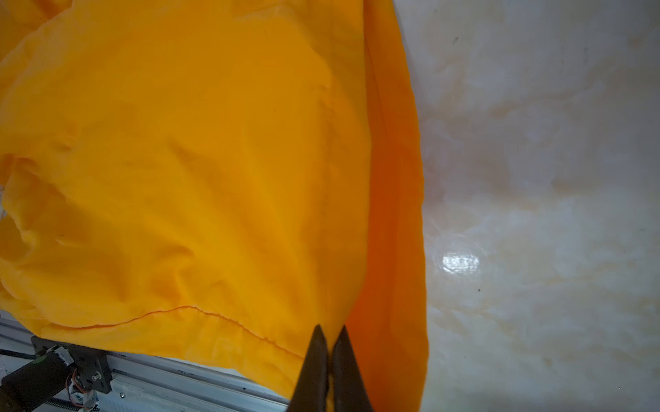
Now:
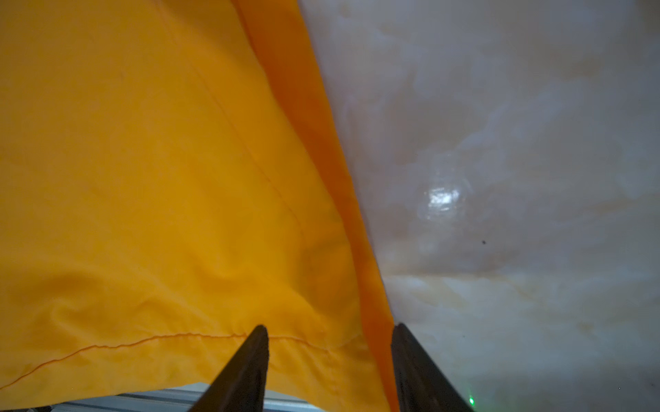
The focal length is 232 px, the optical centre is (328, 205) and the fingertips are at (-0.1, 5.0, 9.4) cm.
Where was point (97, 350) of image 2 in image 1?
[190, 309]
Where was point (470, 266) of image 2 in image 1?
[470, 305]
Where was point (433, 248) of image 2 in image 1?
[447, 289]
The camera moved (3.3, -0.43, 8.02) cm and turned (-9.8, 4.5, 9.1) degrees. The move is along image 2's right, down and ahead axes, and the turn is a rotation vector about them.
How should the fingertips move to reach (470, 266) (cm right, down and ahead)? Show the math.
In image 1: (470, 305)
Lens distortion: small, but non-square pixels can throw off triangulation
Depth ≈ 10.7 cm
Right of the camera = (x - centre x) × depth / focal length = (470 - 328) × 10.7 / 232 = 6.5 cm
Down from the camera = (y - centre y) × depth / focal length = (266 - 205) × 10.7 / 232 = 2.8 cm
Offset = (right, down, depth) - fingertips = (6.5, 2.8, 10.7) - (-0.1, 5.0, 9.4) = (6.6, -2.2, 1.3) cm
Between the fingers? no
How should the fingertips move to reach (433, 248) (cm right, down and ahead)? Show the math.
In image 1: (447, 289)
Lens distortion: small, but non-square pixels can throw off triangulation
Depth ≈ 10.6 cm
Right of the camera ≈ 4.8 cm
Down from the camera ≈ 1.8 cm
Offset = (right, down, depth) - fingertips = (4.8, 1.8, 10.6) - (-0.1, 5.0, 9.4) = (4.9, -3.2, 1.2) cm
Between the fingers? no
